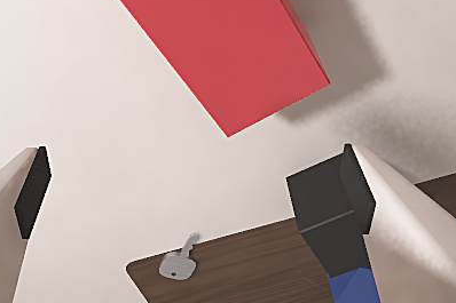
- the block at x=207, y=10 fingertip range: 95 millimetres
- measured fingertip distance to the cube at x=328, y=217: 179 millimetres
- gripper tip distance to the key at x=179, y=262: 258 millimetres
